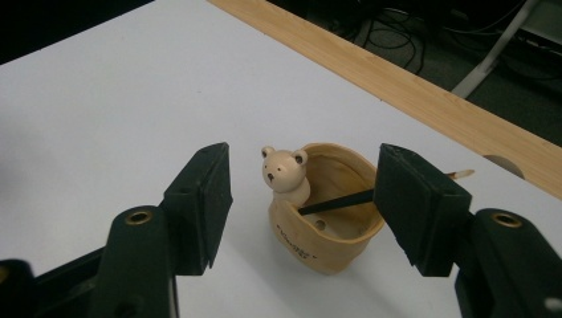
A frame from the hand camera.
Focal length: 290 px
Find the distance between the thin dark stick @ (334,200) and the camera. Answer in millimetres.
It's roughly 208 millimetres from the lens.
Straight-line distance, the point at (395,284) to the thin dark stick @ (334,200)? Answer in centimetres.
They're about 9 centimetres apart.
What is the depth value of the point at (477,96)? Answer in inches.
I'd say 55 inches.
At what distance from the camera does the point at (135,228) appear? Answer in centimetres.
About 7 centimetres from the camera.
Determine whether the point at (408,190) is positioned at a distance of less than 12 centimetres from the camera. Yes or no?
yes
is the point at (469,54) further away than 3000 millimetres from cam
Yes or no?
no
